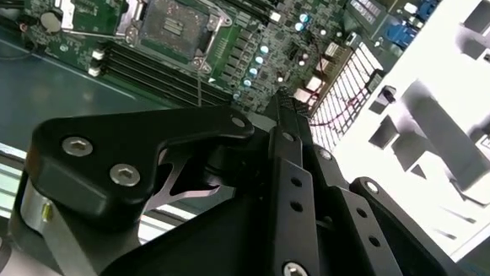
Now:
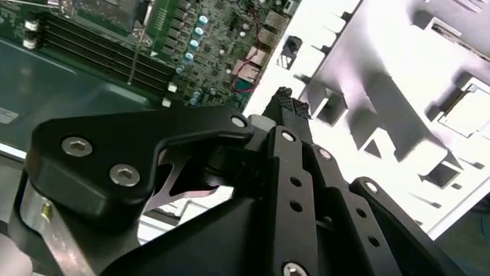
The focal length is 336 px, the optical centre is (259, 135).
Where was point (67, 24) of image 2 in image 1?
[130, 53]
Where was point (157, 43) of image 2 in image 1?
[215, 70]
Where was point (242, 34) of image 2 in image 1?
[301, 63]
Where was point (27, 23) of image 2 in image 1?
[94, 52]
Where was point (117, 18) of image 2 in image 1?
[179, 46]
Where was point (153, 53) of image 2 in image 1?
[211, 79]
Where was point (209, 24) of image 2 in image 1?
[269, 53]
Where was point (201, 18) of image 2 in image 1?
[263, 48]
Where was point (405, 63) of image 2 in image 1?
[452, 89]
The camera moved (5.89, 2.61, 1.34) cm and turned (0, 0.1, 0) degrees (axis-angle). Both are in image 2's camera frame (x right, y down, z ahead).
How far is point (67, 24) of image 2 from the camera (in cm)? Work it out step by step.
Same point in image 1: (130, 53)
Lens distortion: small
Corrected for the turn = (130, 53) rotated by (0, -0.1, 0) degrees = (129, 53)
Disparity in x = 129 - 67 = 62 px
Pixels from centre = 129 - 259 = -130 px
Depth = (focal length * move right - pixels from centre * move ahead) / disparity = (336 * 5.89 - (-130) * 1.34) / 62 = (1979.04 - (-174.2)) / 62 = 2153.24 / 62 = 34.7 cm
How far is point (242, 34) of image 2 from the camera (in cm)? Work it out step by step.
Same point in image 1: (301, 63)
Lens distortion: small
Corrected for the turn = (301, 63) rotated by (0, -0.1, 0) degrees = (300, 63)
Disparity in x = 300 - 242 = 58 px
Pixels from centre = 300 - 259 = 41 px
Depth = (focal length * move right - pixels from centre * move ahead) / disparity = (336 * 5.89 - 41 * 1.34) / 58 = (1979.04 - 54.94) / 58 = 1924.1 / 58 = 33.2 cm
